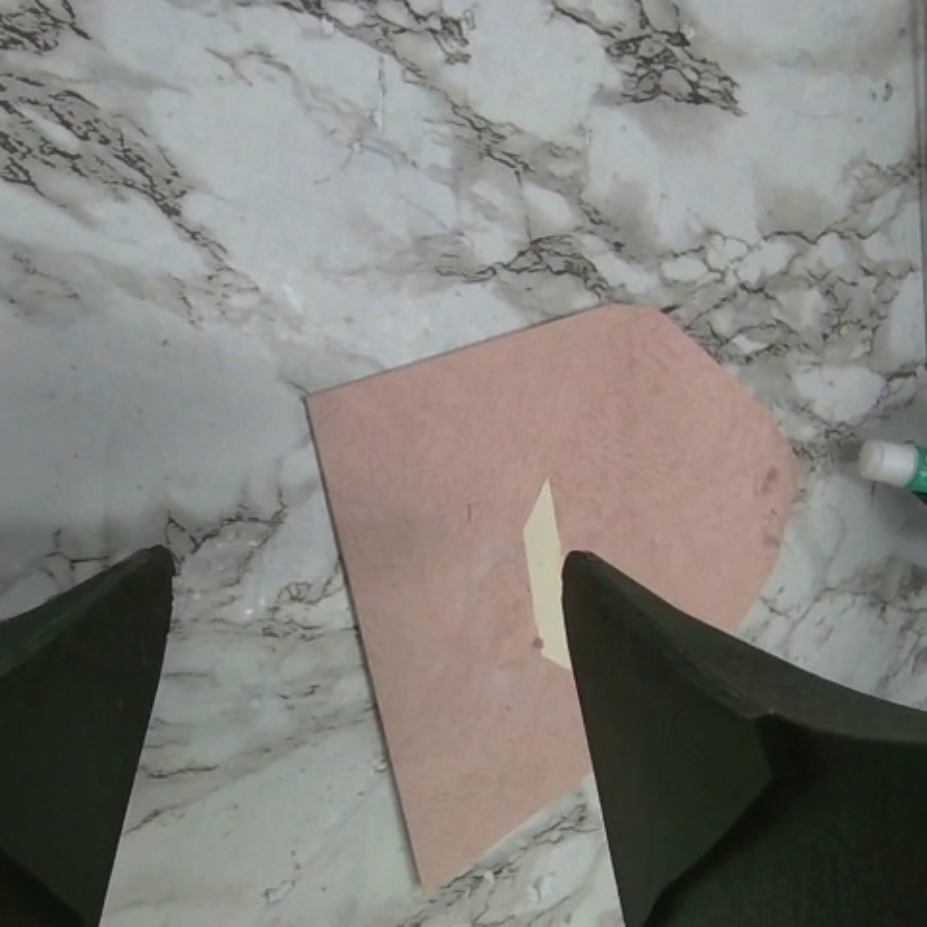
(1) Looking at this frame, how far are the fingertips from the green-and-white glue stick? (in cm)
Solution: 29.3 cm
